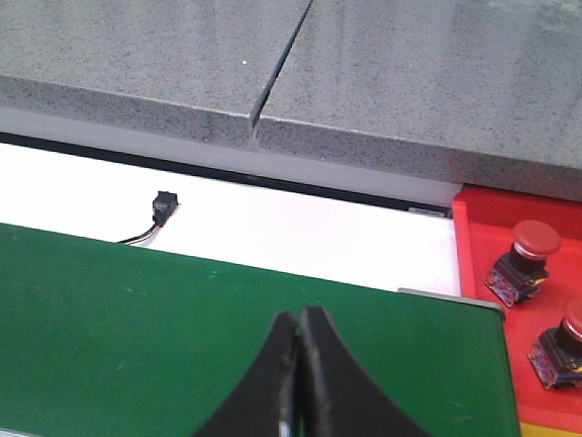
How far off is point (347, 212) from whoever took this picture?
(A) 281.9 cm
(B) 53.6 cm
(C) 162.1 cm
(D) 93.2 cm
(B)
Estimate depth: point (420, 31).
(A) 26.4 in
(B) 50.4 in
(A)
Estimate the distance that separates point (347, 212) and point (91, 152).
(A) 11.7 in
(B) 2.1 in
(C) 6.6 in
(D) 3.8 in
(A)
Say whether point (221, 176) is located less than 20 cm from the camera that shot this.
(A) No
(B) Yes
(A)
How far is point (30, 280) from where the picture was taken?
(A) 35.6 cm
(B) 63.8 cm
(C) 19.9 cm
(A)
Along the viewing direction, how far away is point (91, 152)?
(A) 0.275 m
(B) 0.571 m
(B)
